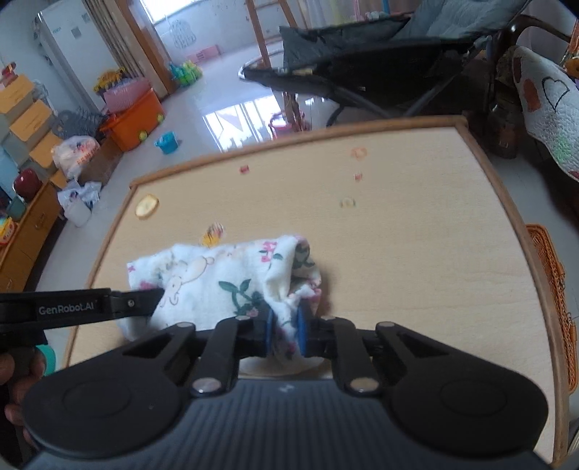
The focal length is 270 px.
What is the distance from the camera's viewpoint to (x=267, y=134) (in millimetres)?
1268

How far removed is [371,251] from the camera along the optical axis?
20.5 cm

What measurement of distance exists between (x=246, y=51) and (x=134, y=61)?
1438 millimetres

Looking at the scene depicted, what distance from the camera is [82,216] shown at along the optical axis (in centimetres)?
137.0

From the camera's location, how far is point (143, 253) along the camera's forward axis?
0.942 feet

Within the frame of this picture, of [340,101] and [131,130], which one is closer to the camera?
[340,101]

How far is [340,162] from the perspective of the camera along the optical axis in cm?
27.6

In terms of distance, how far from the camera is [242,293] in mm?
152

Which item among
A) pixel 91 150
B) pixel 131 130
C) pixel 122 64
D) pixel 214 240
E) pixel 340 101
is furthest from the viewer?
pixel 122 64

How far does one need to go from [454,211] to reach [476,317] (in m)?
0.096

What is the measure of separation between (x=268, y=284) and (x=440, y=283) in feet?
0.413

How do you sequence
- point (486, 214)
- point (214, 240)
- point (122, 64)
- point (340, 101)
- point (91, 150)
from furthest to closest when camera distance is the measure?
point (122, 64) > point (91, 150) > point (340, 101) > point (214, 240) > point (486, 214)

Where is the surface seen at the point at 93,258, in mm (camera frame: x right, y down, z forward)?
(-990, 85, 1139)

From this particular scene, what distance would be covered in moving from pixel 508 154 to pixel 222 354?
1.176 m

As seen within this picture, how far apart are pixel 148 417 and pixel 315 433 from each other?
0.102ft

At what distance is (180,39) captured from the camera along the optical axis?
3023 millimetres

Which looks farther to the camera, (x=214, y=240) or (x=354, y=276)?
(x=214, y=240)

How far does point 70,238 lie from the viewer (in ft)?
4.469

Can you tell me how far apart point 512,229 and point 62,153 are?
2244 millimetres

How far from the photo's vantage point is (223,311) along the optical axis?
15.1 centimetres

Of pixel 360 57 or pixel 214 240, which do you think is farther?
pixel 360 57

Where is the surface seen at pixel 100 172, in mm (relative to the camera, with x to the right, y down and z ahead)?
(-1329, -498, 1556)

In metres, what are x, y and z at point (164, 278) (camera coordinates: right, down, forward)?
(-0.091, 0.028, 0.188)
